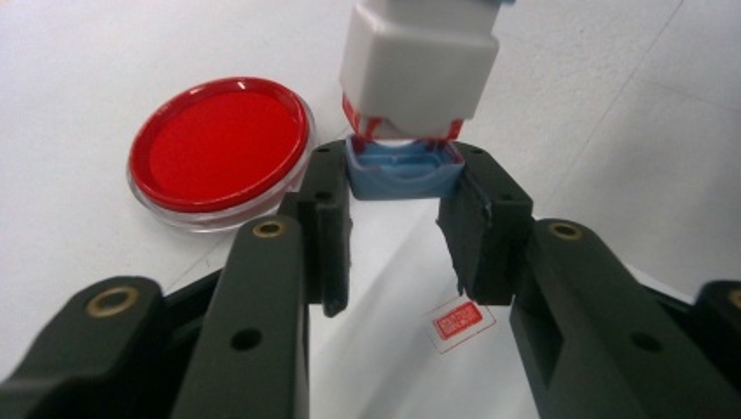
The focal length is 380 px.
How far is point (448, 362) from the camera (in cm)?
11.8
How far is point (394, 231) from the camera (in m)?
0.144
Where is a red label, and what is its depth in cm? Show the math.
Pixel: (463, 316)
Edges: (437, 332), (476, 309)
Size in pixels = sqrt((476 - 437)**2 + (332 - 309)**2) = 45 px
Actual size ~ 1.5 cm
Distance from the camera = focal length * actual size / size in pixels = 380 * 1.5 / 45 = 12.7 cm
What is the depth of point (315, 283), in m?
0.081
